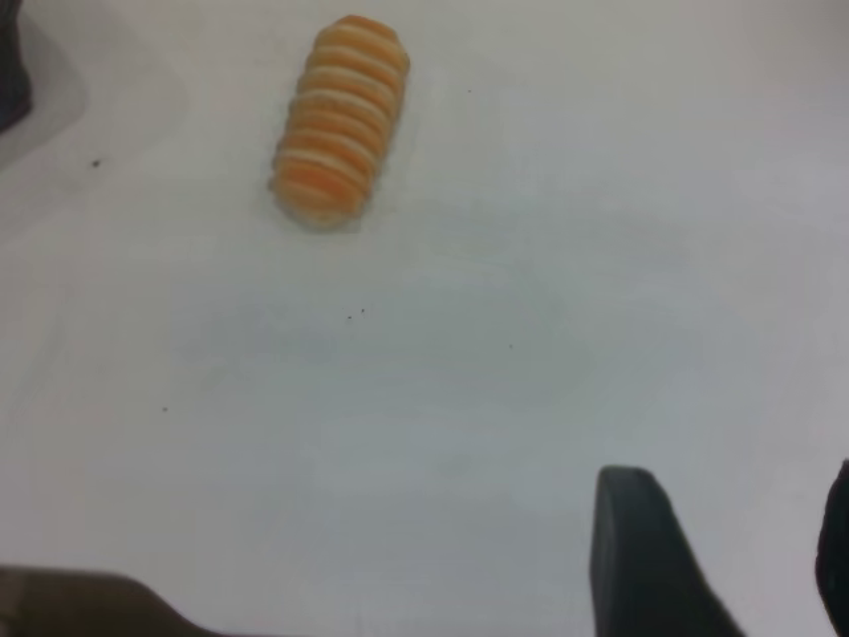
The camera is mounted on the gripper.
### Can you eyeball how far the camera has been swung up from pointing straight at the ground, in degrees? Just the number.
26

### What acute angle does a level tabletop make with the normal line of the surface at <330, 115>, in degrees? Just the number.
88

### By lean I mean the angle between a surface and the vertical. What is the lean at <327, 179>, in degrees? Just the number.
70

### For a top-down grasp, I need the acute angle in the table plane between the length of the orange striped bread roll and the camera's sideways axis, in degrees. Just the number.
77

